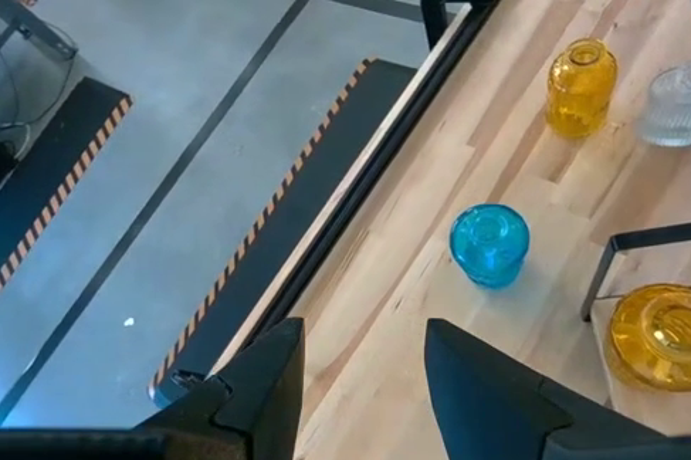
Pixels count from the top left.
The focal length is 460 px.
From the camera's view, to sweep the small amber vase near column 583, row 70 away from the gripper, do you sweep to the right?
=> yes
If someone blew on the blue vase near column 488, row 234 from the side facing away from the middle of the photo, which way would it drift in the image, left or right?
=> left
